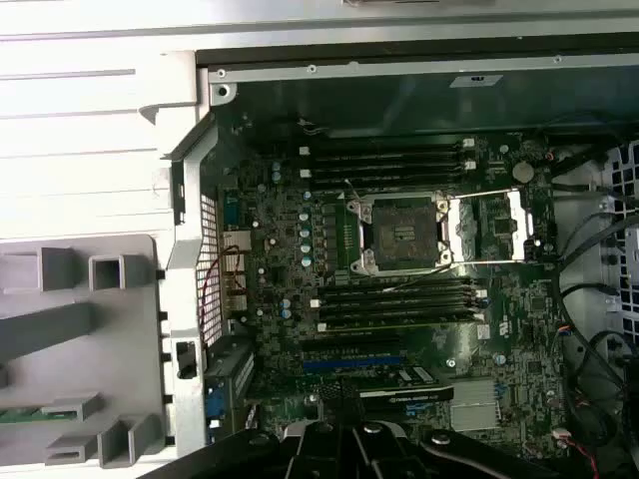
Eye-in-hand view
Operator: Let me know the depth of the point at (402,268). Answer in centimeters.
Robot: 36.3 cm
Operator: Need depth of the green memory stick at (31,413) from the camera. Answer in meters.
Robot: 0.351 m
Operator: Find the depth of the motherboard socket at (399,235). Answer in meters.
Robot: 0.362 m
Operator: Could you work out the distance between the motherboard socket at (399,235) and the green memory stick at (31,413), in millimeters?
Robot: 368 mm
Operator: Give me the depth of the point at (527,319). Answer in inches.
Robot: 14.4 in
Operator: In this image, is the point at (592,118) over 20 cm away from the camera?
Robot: yes
